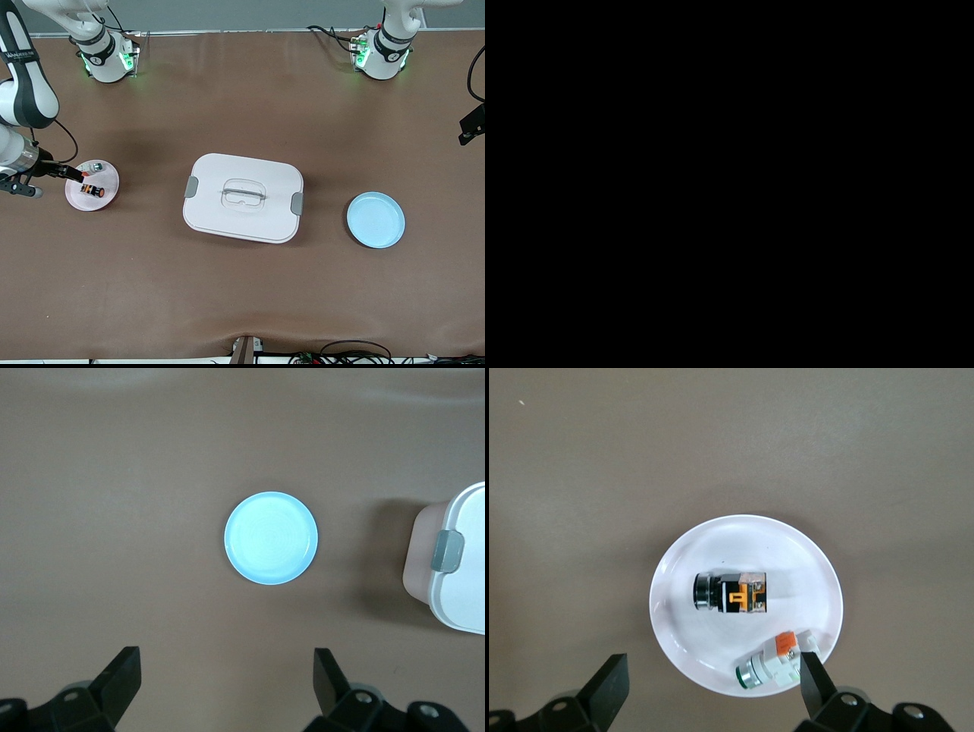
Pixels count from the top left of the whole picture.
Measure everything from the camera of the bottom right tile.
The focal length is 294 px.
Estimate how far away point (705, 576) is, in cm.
27.4
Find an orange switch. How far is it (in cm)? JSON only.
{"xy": [732, 596], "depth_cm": 25.8}
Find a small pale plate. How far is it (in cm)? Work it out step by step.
Pixel: (677, 630)
Edge pixels: (675, 665), (816, 545)
Apparent size = √((816 - 675)² + (665 - 545)²) = 185 px
Actual size ≈ 18.4 cm
Depth = focal length · actual size / apparent size = 294 · 18.4 / 185 = 29.2 cm
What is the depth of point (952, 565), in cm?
27.0
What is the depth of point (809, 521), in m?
0.276
